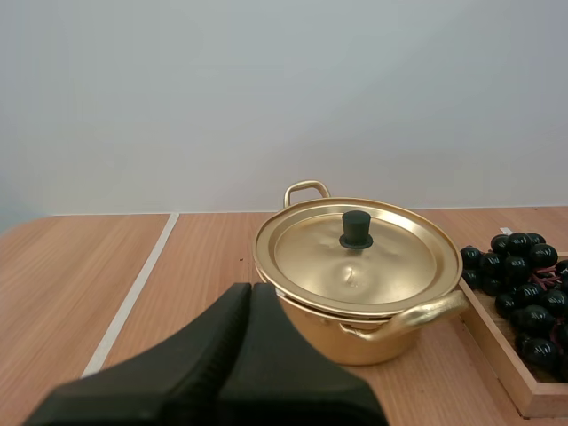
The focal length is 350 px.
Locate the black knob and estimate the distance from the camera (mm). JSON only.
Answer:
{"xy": [356, 229], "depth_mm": 279}

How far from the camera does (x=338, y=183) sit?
1.601 feet

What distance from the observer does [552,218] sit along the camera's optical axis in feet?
1.571

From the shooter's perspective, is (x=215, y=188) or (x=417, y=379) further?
(x=215, y=188)

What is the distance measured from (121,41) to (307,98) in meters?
0.224

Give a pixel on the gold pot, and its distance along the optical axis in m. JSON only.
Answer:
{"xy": [351, 335], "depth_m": 0.236}

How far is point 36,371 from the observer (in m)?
0.273

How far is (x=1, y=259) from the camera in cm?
40.7

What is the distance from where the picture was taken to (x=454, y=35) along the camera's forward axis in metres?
0.399

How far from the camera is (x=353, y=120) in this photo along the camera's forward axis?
44.5cm

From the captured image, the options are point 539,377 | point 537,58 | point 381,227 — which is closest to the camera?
point 539,377

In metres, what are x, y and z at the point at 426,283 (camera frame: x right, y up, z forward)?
(0.101, -0.056, 0.253)

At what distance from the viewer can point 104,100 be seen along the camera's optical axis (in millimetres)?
423

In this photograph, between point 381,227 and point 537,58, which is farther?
point 537,58

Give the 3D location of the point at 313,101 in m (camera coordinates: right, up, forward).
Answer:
(0.031, 0.133, 0.432)

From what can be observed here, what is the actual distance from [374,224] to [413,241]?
0.134 feet

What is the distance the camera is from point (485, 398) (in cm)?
24.8

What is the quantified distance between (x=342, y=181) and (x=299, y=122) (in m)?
0.103

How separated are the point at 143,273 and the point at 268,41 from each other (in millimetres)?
299
